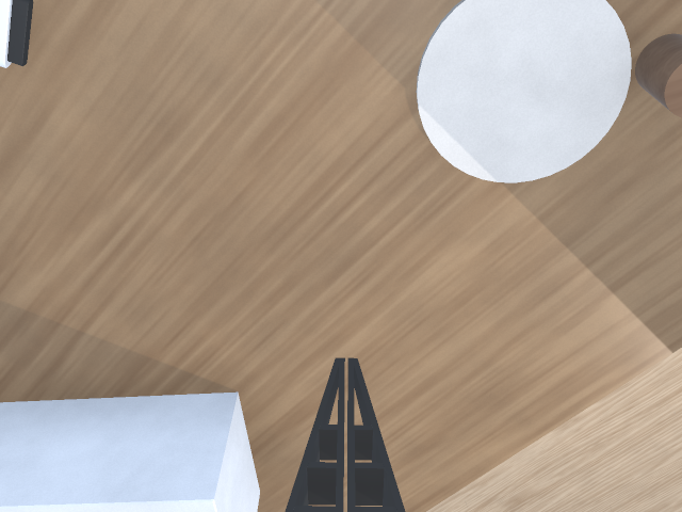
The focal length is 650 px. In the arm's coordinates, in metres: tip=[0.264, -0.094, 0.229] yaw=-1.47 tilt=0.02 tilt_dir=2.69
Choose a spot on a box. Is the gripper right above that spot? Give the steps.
Box: at (127, 456)
Going straight down, the gripper lands at: (351, 144)
Error right in the image ≈ -0.119 m
Error up in the image ≈ -0.161 m
Image right, in the arm's axes = (cos(yaw), sin(yaw)) = (cos(-1.47), sin(-1.47)) = (0.101, -0.995)
Image up, in the arm's axes = (-sin(yaw), cos(yaw)) = (0.995, 0.101)
Move = error right · image right + error up · image up = -0.119 · (0.101, -0.995) + (-0.161) · (0.995, 0.101) = (-0.172, 0.102) m
New position = tip + move = (0.264, -0.094) + (-0.172, 0.102) = (0.092, 0.008) m
Distance to move = √((-0.172)² + 0.102²) = 0.200 m
Lined up (within 0.02 m)? 0.200 ≥ 0.02, so no
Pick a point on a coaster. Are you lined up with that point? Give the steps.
Coaster: at (522, 84)
Going straight down, the gripper lands at: (351, 144)
Error right in the image ≈ 0.072 m
Error up in the image ≈ 0.031 m
Image right, in the arm's axes = (cos(yaw), sin(yaw)) = (cos(-1.47), sin(-1.47)) = (0.101, -0.995)
Image up, in the arm's axes = (-sin(yaw), cos(yaw)) = (0.995, 0.101)
Move = error right · image right + error up · image up = 0.072 · (0.101, -0.995) + 0.031 · (0.995, 0.101) = (0.038, -0.069) m
New position = tip + move = (0.264, -0.094) + (0.038, -0.069) = (0.302, -0.163) m
Distance to move = √(0.038² + (-0.069)²) = 0.079 m
Lined up (within 0.02 m)? 0.079 ≥ 0.02, so no
